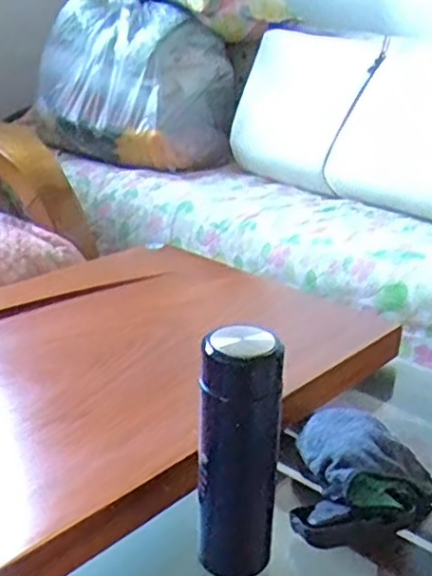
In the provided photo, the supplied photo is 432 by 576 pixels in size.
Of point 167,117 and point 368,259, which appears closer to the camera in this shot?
point 368,259

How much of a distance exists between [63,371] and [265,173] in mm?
1050

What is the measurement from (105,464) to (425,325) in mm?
731

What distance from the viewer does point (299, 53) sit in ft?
5.05

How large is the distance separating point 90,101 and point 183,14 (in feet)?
1.02

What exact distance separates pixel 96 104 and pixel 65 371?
1080 mm

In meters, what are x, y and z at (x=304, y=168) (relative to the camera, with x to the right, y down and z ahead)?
(0.210, -0.283, 1.637)

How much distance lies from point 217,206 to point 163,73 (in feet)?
1.25

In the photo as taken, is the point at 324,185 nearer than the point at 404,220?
No

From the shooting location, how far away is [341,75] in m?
1.49

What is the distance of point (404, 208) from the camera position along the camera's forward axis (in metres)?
1.43

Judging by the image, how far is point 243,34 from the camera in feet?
5.71

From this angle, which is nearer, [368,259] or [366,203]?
[368,259]

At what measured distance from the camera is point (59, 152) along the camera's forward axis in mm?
1838

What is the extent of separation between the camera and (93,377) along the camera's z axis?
77.1 cm

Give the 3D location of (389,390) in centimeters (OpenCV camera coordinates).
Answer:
(23.1, 13.6, 90.7)

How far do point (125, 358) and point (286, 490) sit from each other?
233mm

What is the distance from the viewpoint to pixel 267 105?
165.4 centimetres

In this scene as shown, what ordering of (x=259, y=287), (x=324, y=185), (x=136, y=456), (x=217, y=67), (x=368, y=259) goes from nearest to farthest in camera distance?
1. (x=136, y=456)
2. (x=259, y=287)
3. (x=368, y=259)
4. (x=324, y=185)
5. (x=217, y=67)

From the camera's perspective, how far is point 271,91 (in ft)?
5.35

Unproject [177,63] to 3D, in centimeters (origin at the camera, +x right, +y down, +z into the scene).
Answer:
(-9.5, -54.7, 168.8)

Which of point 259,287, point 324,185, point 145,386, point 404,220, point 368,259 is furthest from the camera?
point 324,185

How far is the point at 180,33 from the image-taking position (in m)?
1.68
